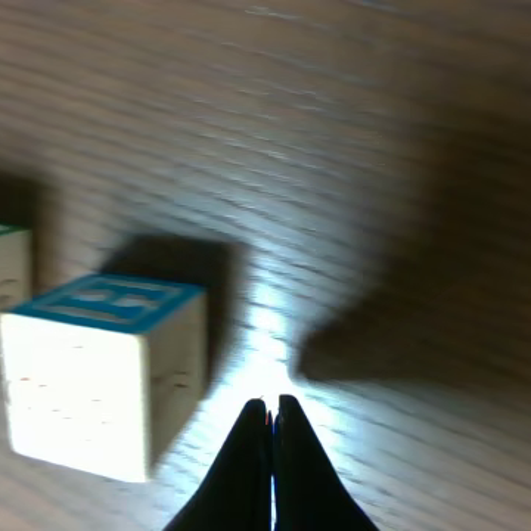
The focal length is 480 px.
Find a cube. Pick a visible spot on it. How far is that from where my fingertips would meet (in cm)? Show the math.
Where the fingertips would meet: at (263, 439), depth ~ 9.5 cm
Cube: at (102, 341), depth ~ 8.4 cm
Forward = object depth - fingertip depth = 8.4 - 9.5 = -1.1 cm
Right of the fingertips ~ -2.8 cm
Down from the fingertips ~ -2.1 cm
Straight-line distance = sqrt(forward**2 + right**2 + down**2) = sqrt((-1.1)**2 + (-2.8)**2 + (-2.1)**2) = 3.7 cm
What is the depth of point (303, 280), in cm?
10.0
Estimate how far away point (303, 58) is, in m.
0.090
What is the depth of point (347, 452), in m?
0.107
